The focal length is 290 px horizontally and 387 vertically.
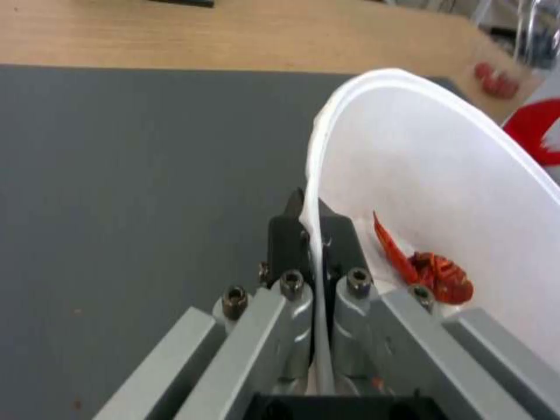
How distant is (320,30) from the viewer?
0.531 metres

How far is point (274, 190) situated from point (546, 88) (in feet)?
1.421

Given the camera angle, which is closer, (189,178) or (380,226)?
(380,226)

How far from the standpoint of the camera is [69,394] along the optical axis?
17.1 centimetres

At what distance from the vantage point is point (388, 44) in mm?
580

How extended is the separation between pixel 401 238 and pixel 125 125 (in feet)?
0.925

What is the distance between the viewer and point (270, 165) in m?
0.314

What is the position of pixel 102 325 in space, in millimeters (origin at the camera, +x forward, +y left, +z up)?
(194, 124, -60)

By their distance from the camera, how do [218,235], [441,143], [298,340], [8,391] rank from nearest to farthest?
1. [298,340]
2. [8,391]
3. [441,143]
4. [218,235]

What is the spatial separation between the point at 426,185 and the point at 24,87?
0.390m

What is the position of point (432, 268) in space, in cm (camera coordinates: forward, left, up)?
(21.7, -11.8, -3.4)

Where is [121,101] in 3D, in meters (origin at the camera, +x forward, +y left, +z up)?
(0.309, 0.175, 0.090)

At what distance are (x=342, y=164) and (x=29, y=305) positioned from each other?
230 mm

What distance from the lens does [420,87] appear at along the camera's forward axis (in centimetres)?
19.9

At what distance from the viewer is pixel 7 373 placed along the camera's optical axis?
0.553 feet

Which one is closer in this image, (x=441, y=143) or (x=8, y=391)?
(x=8, y=391)

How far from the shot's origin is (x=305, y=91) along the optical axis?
16.04 inches

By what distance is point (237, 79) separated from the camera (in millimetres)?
381

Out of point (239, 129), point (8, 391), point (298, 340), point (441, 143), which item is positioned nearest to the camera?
point (298, 340)

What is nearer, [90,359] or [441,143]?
[90,359]

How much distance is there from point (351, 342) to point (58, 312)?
7.95 inches

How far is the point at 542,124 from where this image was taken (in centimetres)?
42.0

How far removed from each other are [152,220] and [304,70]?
0.298m
